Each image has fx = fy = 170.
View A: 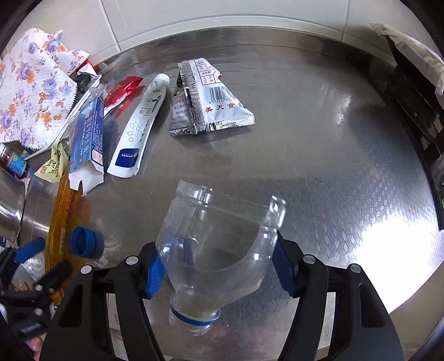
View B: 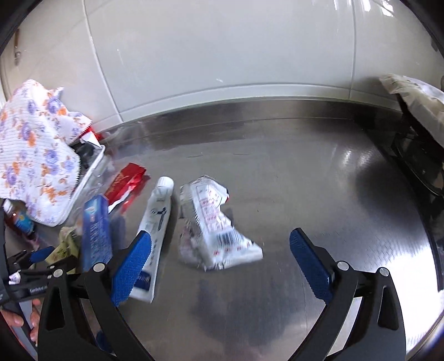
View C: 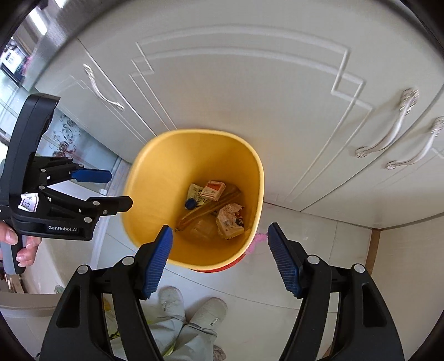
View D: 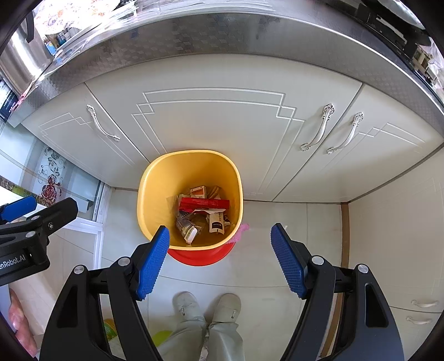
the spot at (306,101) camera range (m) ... 0.20
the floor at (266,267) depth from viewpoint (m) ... 0.71
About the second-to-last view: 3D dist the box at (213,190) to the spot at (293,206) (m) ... 0.32
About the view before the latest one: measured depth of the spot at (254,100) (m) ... 0.18
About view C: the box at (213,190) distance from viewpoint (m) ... 0.42
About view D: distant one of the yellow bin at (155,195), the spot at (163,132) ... yellow bin at (155,195)
